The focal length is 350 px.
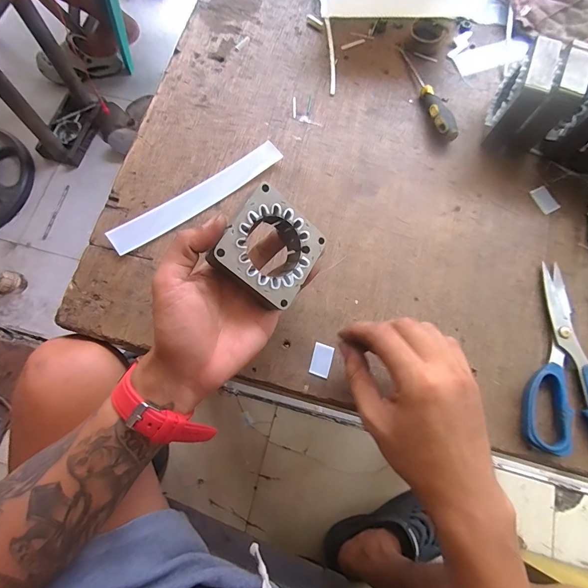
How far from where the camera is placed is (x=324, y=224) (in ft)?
1.239

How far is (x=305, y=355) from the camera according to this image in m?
0.336

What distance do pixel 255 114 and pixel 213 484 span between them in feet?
2.328

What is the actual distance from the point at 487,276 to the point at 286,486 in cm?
60.4

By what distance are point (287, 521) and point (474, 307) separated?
61.3cm

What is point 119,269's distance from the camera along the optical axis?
35.2 cm

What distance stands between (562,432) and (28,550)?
43.9cm

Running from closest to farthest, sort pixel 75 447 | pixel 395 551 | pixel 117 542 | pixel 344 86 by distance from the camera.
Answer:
pixel 75 447, pixel 117 542, pixel 344 86, pixel 395 551

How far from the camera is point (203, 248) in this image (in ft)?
0.796

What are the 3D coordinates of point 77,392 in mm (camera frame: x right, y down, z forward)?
(-196, 89, 300)

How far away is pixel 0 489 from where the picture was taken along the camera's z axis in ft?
0.815

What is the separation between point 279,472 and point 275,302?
607 millimetres

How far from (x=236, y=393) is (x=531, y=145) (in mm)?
671

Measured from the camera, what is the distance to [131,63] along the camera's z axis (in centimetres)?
122.1

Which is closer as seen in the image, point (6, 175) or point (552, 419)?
point (552, 419)

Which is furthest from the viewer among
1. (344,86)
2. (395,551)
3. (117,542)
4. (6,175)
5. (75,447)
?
(6,175)

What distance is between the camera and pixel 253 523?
71.1 centimetres

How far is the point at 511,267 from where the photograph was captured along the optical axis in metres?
0.377

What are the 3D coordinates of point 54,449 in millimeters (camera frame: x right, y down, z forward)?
(-188, 122, 257)

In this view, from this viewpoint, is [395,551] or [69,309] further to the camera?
[395,551]

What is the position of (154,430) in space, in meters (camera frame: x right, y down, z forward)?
(-0.103, 0.100, 0.247)

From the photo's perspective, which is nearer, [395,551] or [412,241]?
[412,241]

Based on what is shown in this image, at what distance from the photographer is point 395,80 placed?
17.34 inches
